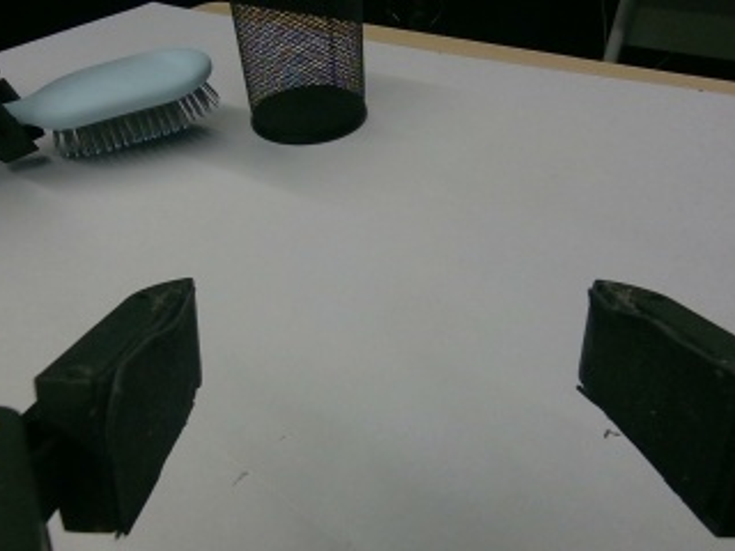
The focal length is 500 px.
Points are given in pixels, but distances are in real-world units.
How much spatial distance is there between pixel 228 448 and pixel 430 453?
7.1 centimetres

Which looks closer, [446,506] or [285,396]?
[446,506]

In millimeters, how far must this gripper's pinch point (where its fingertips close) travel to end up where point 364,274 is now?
126

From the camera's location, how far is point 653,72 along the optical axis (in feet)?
1.451

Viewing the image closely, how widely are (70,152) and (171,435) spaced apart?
0.321 meters

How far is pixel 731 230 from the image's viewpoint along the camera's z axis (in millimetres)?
252

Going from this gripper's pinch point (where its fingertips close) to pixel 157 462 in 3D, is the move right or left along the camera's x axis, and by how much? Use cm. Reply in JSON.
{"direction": "left", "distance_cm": 3.5}

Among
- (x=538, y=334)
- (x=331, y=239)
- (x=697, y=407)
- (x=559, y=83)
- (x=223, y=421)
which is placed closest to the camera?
(x=697, y=407)

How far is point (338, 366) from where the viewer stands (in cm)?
20.0

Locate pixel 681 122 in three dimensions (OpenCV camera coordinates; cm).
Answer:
(20.3, -9.9, 33.0)

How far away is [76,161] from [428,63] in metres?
0.284

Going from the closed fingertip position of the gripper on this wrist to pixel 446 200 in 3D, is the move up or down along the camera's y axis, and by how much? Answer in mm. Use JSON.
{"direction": "up", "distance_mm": 48}

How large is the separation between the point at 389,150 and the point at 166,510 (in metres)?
0.239

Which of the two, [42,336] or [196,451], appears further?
[42,336]

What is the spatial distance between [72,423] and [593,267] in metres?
0.228

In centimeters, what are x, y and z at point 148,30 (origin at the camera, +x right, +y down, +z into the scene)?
(-23.5, -26.2, 52.2)

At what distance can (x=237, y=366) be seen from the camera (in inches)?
7.93

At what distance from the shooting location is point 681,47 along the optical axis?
143.5 centimetres

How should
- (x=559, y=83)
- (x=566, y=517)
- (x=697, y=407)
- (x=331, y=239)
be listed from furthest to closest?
(x=559, y=83) → (x=331, y=239) → (x=566, y=517) → (x=697, y=407)

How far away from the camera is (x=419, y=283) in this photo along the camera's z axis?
232 mm

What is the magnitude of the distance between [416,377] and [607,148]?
0.209 m

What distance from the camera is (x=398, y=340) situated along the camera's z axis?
0.209 m

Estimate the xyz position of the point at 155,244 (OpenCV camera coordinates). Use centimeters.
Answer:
(-11.3, -1.6, 26.0)

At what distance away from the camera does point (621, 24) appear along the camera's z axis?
56.33 inches

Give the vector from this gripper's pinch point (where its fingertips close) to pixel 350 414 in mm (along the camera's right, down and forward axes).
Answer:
(-10, 45, 72)

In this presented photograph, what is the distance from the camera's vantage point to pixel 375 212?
10.75 inches

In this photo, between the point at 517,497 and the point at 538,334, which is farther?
the point at 538,334
